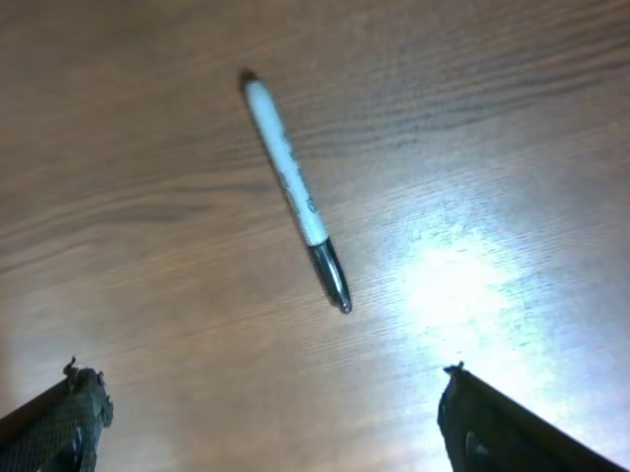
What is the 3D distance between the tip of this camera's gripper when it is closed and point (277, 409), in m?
0.22

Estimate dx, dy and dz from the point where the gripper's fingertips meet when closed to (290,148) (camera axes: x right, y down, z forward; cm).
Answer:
(-0.3, -7.7, 11.4)

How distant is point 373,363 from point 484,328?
2.92 inches

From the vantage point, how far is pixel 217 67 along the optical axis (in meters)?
0.20

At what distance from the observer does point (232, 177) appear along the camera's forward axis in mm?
218

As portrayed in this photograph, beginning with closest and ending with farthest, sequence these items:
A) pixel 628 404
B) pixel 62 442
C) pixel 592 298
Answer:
1. pixel 62 442
2. pixel 592 298
3. pixel 628 404

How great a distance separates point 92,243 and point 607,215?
290mm

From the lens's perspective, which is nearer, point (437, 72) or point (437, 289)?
point (437, 72)

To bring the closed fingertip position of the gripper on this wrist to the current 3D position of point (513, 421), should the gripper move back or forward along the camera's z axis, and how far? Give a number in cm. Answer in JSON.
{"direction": "back", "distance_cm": 2.3}

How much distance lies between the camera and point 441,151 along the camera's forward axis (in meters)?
0.23

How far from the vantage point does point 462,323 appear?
0.28m

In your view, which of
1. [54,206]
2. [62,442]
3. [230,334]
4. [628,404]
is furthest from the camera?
[628,404]

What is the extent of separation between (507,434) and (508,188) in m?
0.19

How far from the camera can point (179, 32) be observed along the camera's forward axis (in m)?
0.19

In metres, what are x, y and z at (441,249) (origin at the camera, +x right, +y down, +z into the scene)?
(0.072, 0.008, 0.252)

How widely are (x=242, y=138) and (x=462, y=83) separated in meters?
0.11

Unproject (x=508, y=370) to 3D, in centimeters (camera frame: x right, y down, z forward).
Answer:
(13.1, 9.1, 30.1)

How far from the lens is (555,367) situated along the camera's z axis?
0.31 m

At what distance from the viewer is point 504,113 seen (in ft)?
0.73

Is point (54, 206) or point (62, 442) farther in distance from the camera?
point (54, 206)

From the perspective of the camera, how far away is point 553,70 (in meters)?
0.22

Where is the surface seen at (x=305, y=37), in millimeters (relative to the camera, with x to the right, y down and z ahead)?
(-5, -91, 194)

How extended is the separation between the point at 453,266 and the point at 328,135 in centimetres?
11.0

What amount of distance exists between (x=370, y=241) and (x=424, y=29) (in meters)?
0.11

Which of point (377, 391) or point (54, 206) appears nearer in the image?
point (54, 206)

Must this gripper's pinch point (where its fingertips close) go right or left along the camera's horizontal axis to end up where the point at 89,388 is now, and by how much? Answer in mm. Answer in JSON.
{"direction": "left", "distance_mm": 37}

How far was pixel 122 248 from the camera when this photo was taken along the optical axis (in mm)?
227
